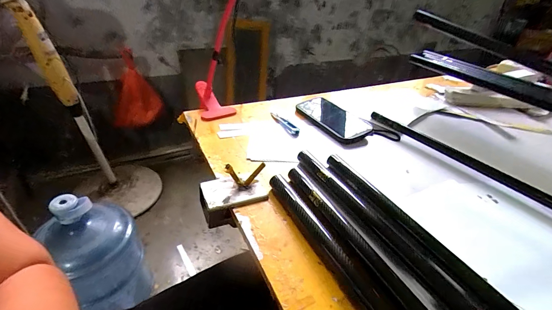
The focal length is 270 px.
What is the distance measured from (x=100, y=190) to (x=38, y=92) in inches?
20.76

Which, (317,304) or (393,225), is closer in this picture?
(317,304)

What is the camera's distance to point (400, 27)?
172.4 centimetres

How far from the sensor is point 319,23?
5.514ft

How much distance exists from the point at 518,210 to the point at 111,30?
151.0cm

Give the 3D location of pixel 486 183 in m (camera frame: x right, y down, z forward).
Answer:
(0.328, 0.044, 0.426)

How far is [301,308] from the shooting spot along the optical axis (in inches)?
10.12

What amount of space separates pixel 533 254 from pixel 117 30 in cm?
154.0

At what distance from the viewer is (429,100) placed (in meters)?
0.705

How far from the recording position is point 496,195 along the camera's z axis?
412 millimetres

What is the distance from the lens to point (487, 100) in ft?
2.208

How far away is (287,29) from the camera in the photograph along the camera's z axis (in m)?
1.658

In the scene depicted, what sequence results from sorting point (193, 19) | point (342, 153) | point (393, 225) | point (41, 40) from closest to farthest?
point (393, 225) < point (342, 153) < point (41, 40) < point (193, 19)

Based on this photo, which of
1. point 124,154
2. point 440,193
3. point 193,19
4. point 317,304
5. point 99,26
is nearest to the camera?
point 317,304

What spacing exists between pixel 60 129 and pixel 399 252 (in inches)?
61.58

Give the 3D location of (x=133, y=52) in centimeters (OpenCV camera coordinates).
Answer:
(-68.1, -49.2, 131.1)

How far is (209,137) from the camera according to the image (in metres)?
0.492

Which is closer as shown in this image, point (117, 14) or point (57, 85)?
point (57, 85)

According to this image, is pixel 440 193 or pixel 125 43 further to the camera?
pixel 125 43

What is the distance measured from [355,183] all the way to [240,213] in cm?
17.4

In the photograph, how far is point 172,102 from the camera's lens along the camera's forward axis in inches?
58.60

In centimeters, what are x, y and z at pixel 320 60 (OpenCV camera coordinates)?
(29.9, -63.5, 183.4)

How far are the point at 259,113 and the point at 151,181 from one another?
3.181ft
